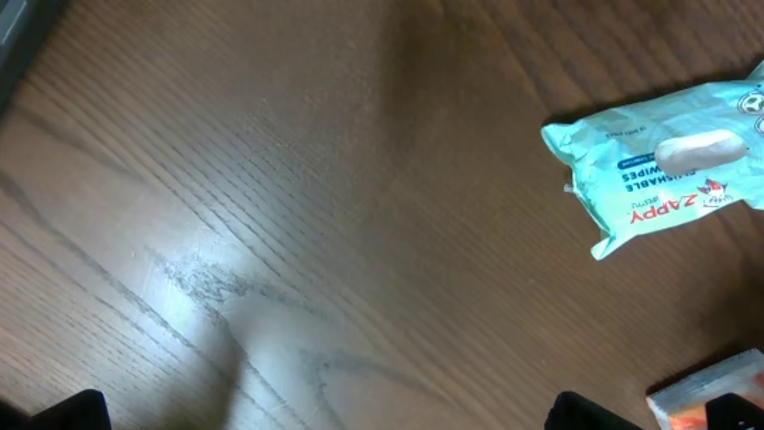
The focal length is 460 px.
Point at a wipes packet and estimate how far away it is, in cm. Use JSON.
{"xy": [668, 155], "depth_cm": 23.9}
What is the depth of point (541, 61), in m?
0.259
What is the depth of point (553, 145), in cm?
26.3
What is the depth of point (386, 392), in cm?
31.9
